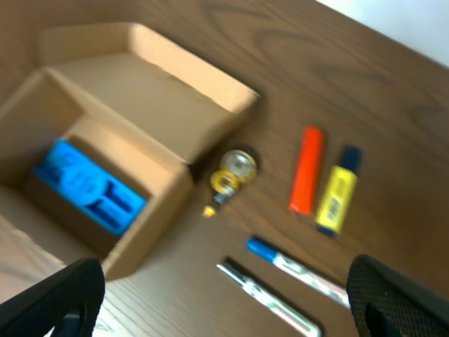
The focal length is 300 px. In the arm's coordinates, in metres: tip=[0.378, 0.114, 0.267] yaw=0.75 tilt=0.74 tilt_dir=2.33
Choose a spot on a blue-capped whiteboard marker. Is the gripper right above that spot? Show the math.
Blue-capped whiteboard marker: at (257, 246)
Where the gripper would land: (224, 267)
Gap right in the picture ≈ 0.038 m
Gap up in the picture ≈ 0.023 m
Picture right, in the arm's axes = (cos(yaw), sin(yaw)) = (cos(0.75), sin(0.75)) = (0.732, 0.682)
Picture up, in the arm's axes = (-sin(yaw), cos(yaw)) = (-0.682, 0.732)
Move = gap right × picture right + gap up × picture up = 0.038 × (0.732, 0.682) + 0.023 × (-0.682, 0.732) = (0.012, 0.043) m
Goal = tip + move = (0.378, 0.114) + (0.012, 0.043) = (0.390, 0.157) m
Distance to move = √(0.012² + 0.043²) = 0.045 m
Lined up (within 0.02 m)? 0.045 ≥ 0.02, so no
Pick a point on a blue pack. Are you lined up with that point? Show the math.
Blue pack: at (104, 197)
Where the gripper would land: (224, 267)
Gap right in the picture ≈ -0.144 m
Gap up in the picture ≈ 0.078 m
Picture right, in the arm's axes = (cos(yaw), sin(yaw)) = (cos(0.75), sin(0.75)) = (0.732, 0.682)
Picture up, in the arm's axes = (-sin(yaw), cos(yaw)) = (-0.682, 0.732)
Move = gap right × picture right + gap up × picture up = -0.144 × (0.732, 0.682) + 0.078 × (-0.682, 0.732) = (-0.159, -0.041) m
Goal = tip + move = (0.378, 0.114) + (-0.159, -0.041) = (0.219, 0.073) m
Distance to move = √((-0.159)² + (-0.041)²) = 0.164 m
Lined up (within 0.02 m)? 0.164 ≥ 0.02, so no
